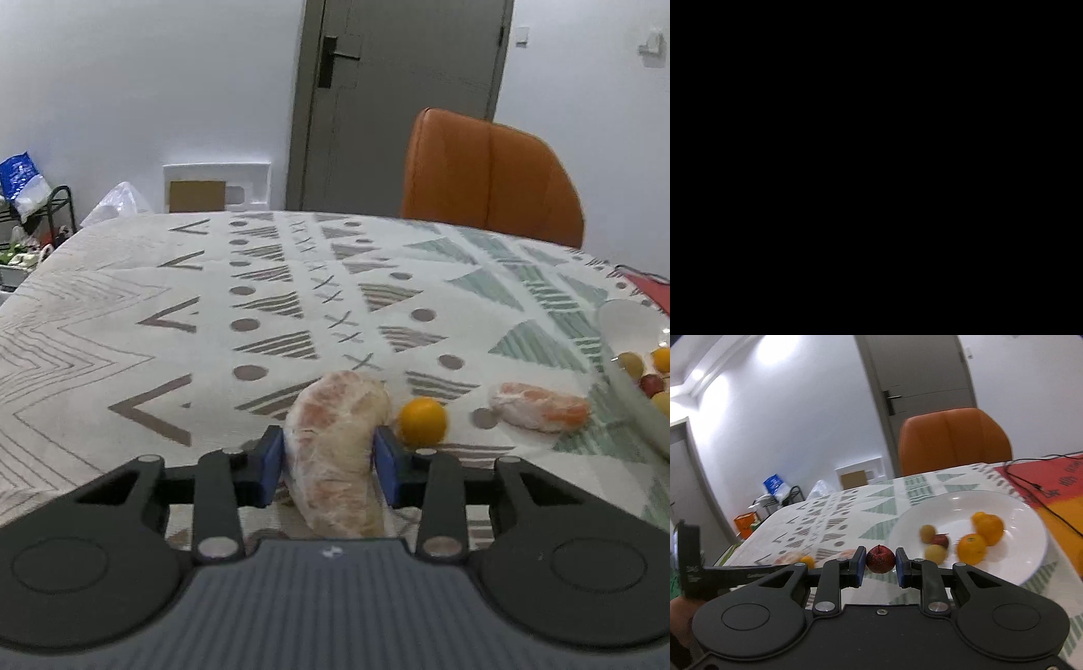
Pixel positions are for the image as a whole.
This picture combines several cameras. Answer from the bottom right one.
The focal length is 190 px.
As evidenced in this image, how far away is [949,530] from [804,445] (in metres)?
1.795

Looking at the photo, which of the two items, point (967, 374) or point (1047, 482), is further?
point (967, 374)

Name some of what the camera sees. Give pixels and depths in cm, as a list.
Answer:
- small red apple (880,559): 12.2 cm
- white plate (1031,562): 14.7 cm

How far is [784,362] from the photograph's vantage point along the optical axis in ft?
4.317

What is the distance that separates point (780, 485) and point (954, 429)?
1.782 m

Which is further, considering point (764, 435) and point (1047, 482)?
point (764, 435)

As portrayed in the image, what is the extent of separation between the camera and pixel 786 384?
4.695 ft

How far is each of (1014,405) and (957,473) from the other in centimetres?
87.7

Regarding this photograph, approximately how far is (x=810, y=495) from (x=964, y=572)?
1800 mm

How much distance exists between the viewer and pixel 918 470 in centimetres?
68.4

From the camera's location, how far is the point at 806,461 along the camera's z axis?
5.894 ft

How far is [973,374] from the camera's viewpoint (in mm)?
1204

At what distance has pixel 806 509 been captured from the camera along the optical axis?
1.728ft

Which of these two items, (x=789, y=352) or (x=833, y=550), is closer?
(x=833, y=550)

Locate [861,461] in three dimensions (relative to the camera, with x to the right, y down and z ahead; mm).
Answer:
(-192, -396, 1736)

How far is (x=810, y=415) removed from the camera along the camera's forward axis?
157.9cm

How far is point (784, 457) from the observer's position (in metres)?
1.787

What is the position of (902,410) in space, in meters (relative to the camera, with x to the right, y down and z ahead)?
(0.176, -0.815, 1.508)
